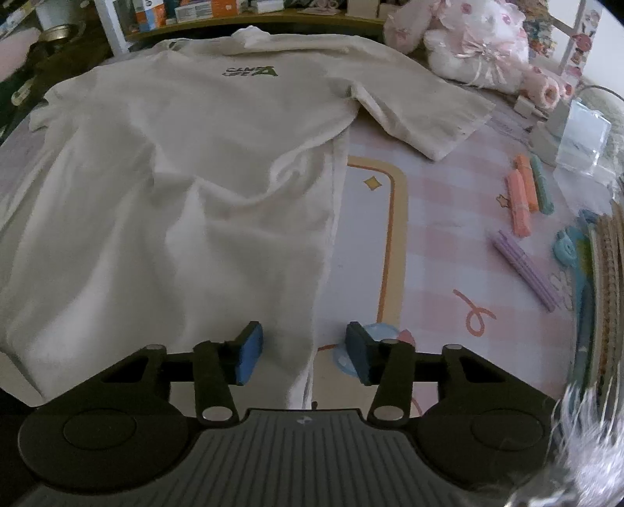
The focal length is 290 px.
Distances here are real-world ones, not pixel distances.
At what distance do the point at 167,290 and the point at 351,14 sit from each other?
1.669 feet

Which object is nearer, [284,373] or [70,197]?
[284,373]

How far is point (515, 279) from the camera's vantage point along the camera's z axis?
17.8 centimetres

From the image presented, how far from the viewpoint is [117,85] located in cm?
35.6

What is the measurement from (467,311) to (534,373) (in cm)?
7.3

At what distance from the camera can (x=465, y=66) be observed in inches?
10.99

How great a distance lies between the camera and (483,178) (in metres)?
0.227

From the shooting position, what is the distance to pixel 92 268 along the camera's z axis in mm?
186

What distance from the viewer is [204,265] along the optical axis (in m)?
0.183

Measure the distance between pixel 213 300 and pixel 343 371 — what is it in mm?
88

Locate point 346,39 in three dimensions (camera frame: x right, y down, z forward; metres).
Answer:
(0.060, -0.308, 0.319)

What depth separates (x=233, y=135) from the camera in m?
0.250

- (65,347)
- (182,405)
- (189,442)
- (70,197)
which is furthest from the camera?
(70,197)

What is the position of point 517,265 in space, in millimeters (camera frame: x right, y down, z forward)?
(162, 4, 178)

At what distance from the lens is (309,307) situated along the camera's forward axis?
0.166 meters

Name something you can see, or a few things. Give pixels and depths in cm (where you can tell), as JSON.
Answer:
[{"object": "pink plush toy", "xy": [475, 51], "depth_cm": 26.3}, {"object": "clear box", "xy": [581, 140]}, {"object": "small green logo", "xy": [251, 71], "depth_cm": 31.6}, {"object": "T-shirt", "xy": [187, 187], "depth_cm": 21.8}]

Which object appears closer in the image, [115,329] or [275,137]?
[115,329]

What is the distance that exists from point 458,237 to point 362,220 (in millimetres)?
75
